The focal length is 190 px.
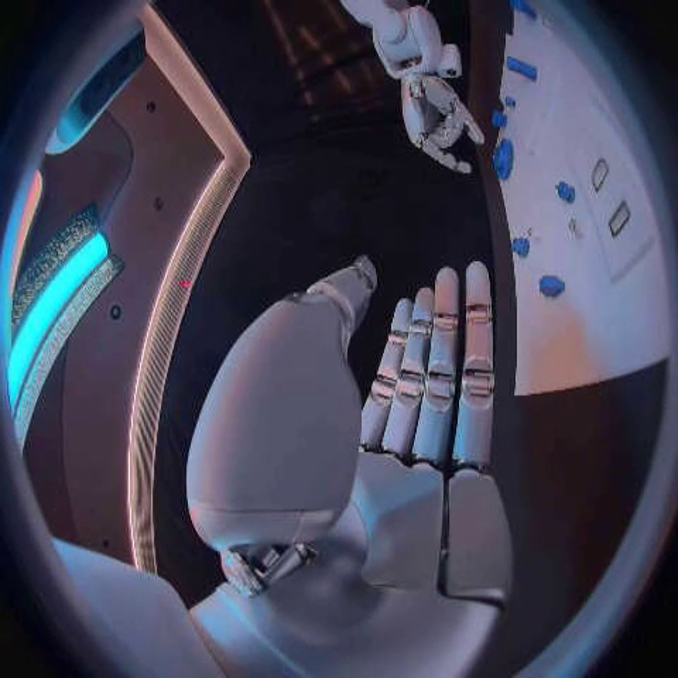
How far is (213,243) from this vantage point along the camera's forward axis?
1251 mm

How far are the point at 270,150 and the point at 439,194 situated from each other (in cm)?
152.9

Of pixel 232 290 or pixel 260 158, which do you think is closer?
pixel 232 290

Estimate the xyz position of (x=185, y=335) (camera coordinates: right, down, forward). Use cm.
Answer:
(-114.9, -1.8, 111.1)

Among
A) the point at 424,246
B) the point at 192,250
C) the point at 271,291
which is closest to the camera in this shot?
the point at 424,246

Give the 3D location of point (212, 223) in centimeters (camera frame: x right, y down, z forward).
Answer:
(-113.3, -80.0, 131.1)

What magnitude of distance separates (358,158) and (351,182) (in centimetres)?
17.9

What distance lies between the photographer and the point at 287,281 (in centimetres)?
87.1

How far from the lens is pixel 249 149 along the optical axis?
1.401 meters

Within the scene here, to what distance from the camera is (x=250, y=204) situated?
1180mm

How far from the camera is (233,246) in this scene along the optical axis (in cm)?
111.8

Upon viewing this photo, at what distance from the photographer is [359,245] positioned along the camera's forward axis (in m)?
0.773

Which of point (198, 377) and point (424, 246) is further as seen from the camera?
point (198, 377)

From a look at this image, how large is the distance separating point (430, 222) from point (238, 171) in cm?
183.7

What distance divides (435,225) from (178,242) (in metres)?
1.789

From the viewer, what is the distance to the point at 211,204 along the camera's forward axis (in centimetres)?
129.3

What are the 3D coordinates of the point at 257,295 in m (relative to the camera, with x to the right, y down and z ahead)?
(-0.443, -0.178, 0.924)

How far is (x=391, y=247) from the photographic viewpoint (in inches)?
28.06

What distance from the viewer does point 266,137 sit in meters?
1.282

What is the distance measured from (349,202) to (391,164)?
296 mm

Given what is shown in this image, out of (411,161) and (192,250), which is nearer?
(411,161)

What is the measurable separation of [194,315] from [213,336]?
0.349 meters

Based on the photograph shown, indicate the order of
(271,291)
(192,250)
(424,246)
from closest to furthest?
1. (424,246)
2. (271,291)
3. (192,250)
